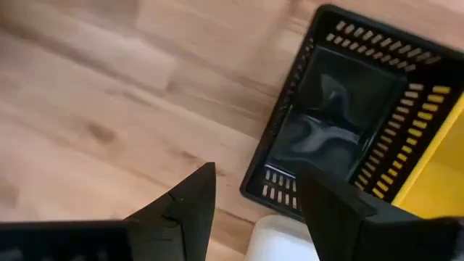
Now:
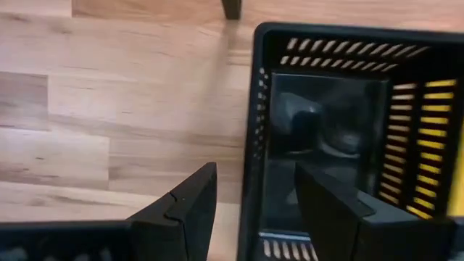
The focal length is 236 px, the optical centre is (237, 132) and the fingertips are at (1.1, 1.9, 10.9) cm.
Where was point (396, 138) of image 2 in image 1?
[394, 125]
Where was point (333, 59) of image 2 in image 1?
[367, 48]
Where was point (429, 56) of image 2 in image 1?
[440, 67]
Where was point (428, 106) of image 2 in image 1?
[427, 104]
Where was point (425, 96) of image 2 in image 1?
[428, 97]
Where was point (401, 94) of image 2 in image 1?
[410, 91]
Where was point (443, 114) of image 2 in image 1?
[431, 112]
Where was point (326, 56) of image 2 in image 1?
[363, 43]
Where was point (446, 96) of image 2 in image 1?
[439, 100]
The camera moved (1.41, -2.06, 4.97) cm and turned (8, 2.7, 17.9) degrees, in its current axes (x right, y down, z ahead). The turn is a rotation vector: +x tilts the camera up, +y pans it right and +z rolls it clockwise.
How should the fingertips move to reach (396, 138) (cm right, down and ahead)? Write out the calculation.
Same point in image 1: (394, 125)
Lens distortion: small
With the camera's turn undone = (394, 125) rotated by (-8, -2.7, -17.9) degrees = (373, 113)
Shift in y = 113 - 138 = -25 px
Pixels from centre = 113 - 132 = -19 px
Depth = (focal length * move down - pixels from centre * move ahead) / shift = (236 * (-2.06) - (-19) * 4.97) / (-25) = (-486.16 - (-94.43)) / (-25) = -391.73 / (-25) = 15.7 cm
Right of the camera ≈ 10.8 cm
Down from the camera ≈ 0.4 cm
Offset = (right, down, depth) - fingertips = (10.8, 0.4, 15.7) - (1.1, 1.9, 10.9) = (9.7, -1.5, 4.8) cm
Would closing now pinch that exact spot? no
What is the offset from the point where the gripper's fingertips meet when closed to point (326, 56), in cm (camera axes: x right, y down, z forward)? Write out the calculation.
Same point in image 1: (363, 43)
Lens distortion: small
With the camera's turn undone = (363, 43) rotated by (-8, -2.7, -17.9) degrees = (317, 50)
Shift in x = 317 - 326 = -9 px, too small to triangulate
Depth ≈ 14.3 cm
Right of the camera = (x - centre x) * depth / focal length = (326 - 237) * 14.3 / 236 = 5.4 cm
Down from the camera = (y - centre y) * depth / focal length = (56 - 132) * 14.3 / 236 = -4.6 cm
Offset = (right, down, depth) - fingertips = (5.4, -4.6, 14.3) - (1.1, 1.9, 10.9) = (4.3, -6.5, 3.4) cm
Would closing now pinch that exact spot? no
